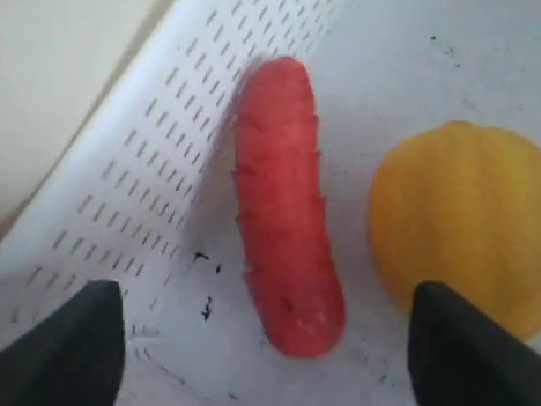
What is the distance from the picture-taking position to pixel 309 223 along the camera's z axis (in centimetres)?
17.1

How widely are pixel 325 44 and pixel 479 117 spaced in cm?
6.5

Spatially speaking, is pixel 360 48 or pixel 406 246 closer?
pixel 406 246

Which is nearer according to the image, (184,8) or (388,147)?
(184,8)

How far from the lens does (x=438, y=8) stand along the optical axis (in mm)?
223

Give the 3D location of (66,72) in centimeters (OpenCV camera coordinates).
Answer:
(-4.3, -2.8, 12.0)

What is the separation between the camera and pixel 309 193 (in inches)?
6.71

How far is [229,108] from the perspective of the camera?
18.4 cm

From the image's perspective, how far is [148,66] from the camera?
0.14 metres

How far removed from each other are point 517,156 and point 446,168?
0.02 meters

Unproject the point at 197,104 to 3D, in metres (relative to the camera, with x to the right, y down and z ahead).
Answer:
(-0.021, -0.029, 0.165)

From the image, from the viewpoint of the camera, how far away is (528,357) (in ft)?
0.29

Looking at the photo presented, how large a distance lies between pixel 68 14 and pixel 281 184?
76mm

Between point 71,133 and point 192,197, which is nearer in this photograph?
point 71,133

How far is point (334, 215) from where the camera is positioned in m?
0.21

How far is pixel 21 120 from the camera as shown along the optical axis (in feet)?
0.37

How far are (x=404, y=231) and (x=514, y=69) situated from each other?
92 mm

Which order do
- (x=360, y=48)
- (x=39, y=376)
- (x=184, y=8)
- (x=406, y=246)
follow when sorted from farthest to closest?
(x=360, y=48) > (x=406, y=246) > (x=184, y=8) > (x=39, y=376)

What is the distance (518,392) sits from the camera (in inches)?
3.05

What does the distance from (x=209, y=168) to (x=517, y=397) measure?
13.2 centimetres

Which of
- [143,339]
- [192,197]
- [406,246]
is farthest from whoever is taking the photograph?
[192,197]

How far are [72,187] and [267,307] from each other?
2.74 inches

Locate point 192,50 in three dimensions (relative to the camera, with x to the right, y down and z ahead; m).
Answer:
(-0.021, -0.040, 0.149)
